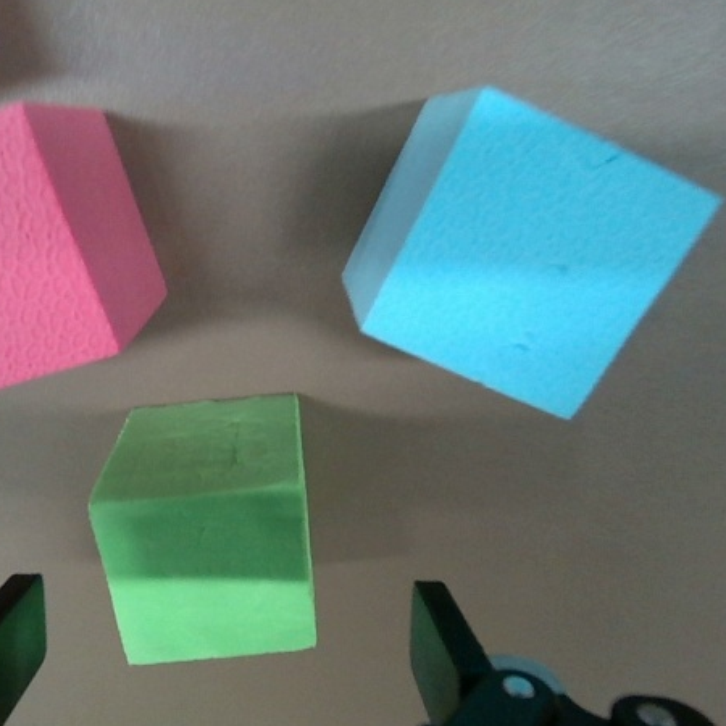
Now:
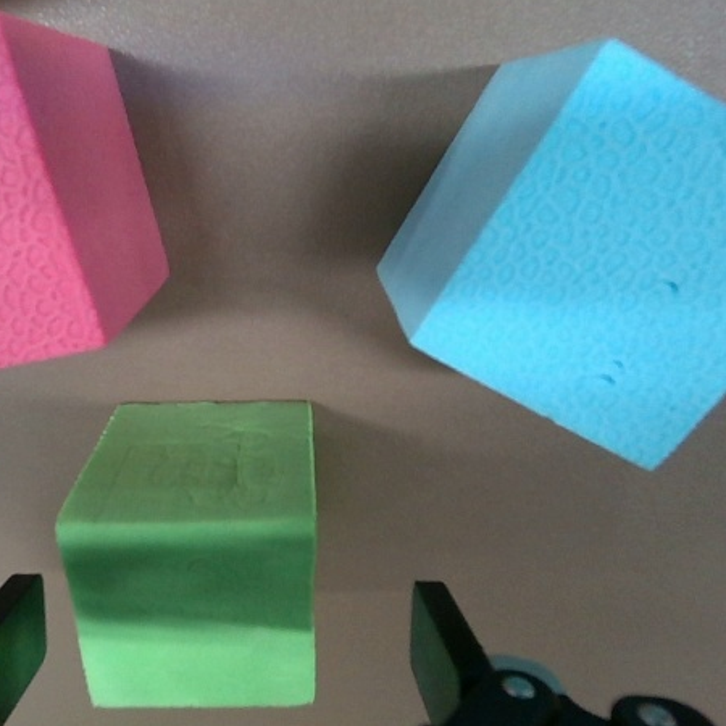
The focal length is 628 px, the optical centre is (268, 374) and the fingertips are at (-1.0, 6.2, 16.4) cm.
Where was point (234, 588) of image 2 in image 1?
[239, 548]
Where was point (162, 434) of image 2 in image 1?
[171, 429]
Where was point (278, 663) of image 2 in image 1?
[283, 613]
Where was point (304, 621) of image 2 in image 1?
[301, 573]
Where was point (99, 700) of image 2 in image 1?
[133, 659]
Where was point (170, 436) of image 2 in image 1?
[177, 430]
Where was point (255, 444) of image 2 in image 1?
[250, 431]
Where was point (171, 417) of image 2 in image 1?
[178, 415]
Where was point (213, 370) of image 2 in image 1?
[211, 372]
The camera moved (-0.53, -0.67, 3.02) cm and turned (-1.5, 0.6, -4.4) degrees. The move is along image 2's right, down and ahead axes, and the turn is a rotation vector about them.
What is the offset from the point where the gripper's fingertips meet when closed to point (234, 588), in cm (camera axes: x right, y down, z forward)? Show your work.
Same point in image 1: (239, 548)
Lens distortion: small
Without the rotation = (239, 548) rotated by (1.5, -0.6, 4.4) degrees = (220, 528)
Parallax in y = 528 - 588 = -60 px
Pixels from centre = 528 - 374 = 154 px
Depth = (focal length * move down - pixels from centre * move ahead) / parallax = (628 * (-0.67) - 154 * 3.02) / (-60) = (-420.76 - 465.08) / (-60) = -885.84 / (-60) = 14.8 cm
Right of the camera = (x - centre x) * depth / focal length = (234 - 268) * 14.8 / 628 = -0.8 cm
Down from the camera = (y - centre y) * depth / focal length = (588 - 374) * 14.8 / 628 = 5.0 cm
Offset = (right, down, depth) - fingertips = (-0.8, 5.0, 14.8) - (-1.0, 6.2, 16.4) = (0.2, -1.2, -1.6) cm
If I closed now, would that point be between the fingertips? maybe
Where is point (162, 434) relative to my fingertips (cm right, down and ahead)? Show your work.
Same point in image 1: (171, 429)
Lens distortion: small
Without the rotation = (171, 429) rotated by (1.5, -0.6, 4.4) degrees = (161, 405)
Parallax in y = 405 - 434 = -29 px
Pixels from centre = 405 - 374 = 31 px
Depth = (focal length * move down - pixels from centre * move ahead) / parallax = (628 * (-0.67) - 31 * 3.02) / (-29) = (-420.76 - 93.62) / (-29) = -514.38 / (-29) = 17.7 cm
Right of the camera = (x - centre x) * depth / focal length = (162 - 268) * 17.7 / 628 = -3.0 cm
Down from the camera = (y - centre y) * depth / focal length = (434 - 374) * 17.7 / 628 = 1.7 cm
Offset = (right, down, depth) - fingertips = (-3.0, 1.7, 17.7) - (-1.0, 6.2, 16.4) = (-2.0, -4.5, 1.3) cm
If I closed now, would that point be between the fingertips? no
